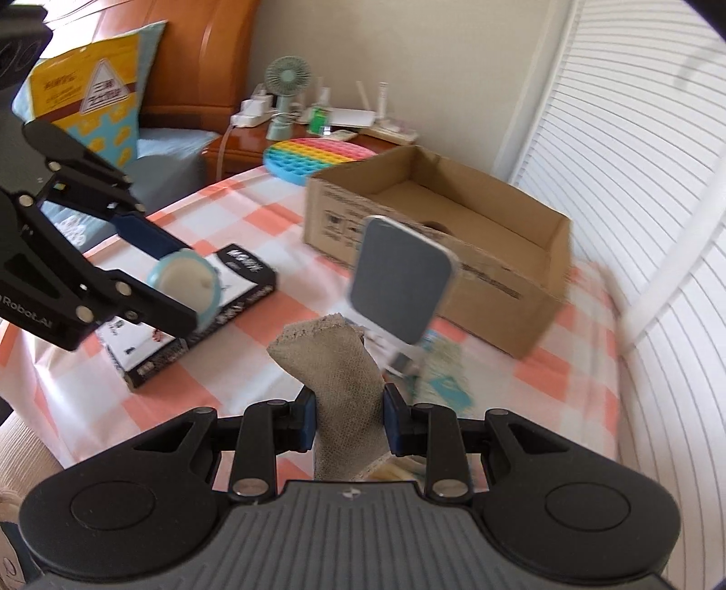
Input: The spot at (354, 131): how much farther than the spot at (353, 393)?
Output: Around 698 millimeters.
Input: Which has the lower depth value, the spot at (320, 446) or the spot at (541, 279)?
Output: The spot at (320, 446).
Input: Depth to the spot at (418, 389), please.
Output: Around 215 millimeters.
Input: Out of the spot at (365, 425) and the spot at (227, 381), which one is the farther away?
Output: The spot at (227, 381).
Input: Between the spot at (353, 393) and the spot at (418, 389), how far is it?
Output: Around 94 millimeters.
